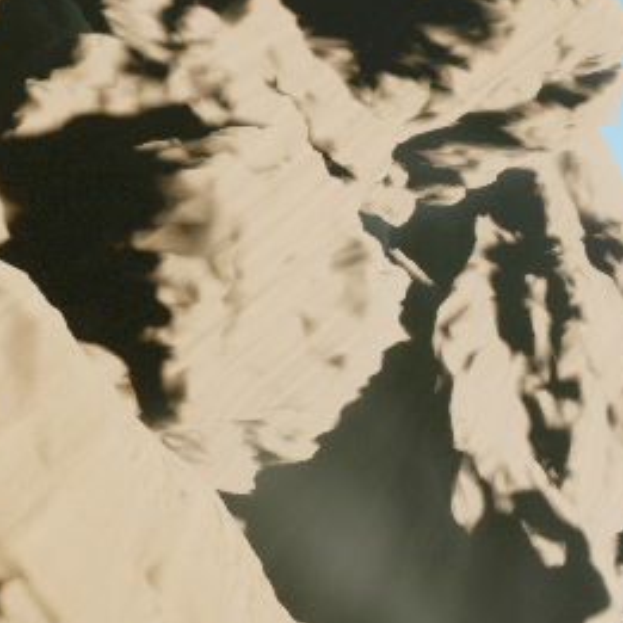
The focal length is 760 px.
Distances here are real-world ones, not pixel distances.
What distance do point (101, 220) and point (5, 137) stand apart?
4976 millimetres

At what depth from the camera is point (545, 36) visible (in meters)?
38.7

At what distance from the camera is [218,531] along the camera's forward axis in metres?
11.3

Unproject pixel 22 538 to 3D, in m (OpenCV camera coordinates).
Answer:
(-2.87, 2.20, 9.06)

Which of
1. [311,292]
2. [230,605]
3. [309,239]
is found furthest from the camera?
[311,292]

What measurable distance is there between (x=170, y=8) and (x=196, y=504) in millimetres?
29612

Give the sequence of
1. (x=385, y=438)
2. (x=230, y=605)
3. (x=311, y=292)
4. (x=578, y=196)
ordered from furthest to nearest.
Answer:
(x=578, y=196) > (x=385, y=438) > (x=311, y=292) > (x=230, y=605)

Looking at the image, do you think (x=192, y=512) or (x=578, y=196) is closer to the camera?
(x=192, y=512)

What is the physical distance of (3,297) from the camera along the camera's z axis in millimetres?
9725

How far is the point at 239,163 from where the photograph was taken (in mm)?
32512

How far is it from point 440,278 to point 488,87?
1944cm

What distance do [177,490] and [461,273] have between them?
141 feet

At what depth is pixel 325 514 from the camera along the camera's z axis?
42.6 metres

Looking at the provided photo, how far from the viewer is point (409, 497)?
44.9m

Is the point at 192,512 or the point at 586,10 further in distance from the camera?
the point at 586,10

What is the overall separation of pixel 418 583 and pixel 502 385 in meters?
11.9

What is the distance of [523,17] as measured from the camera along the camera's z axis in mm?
36387

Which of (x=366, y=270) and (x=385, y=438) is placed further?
(x=385, y=438)

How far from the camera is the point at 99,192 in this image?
110 ft

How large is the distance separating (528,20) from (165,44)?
59.6 ft

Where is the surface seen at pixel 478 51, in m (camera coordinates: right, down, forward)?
(8.75, -13.64, 37.59)

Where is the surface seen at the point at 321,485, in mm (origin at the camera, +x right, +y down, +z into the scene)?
(861, 8711, 42981)

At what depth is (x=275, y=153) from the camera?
109 feet
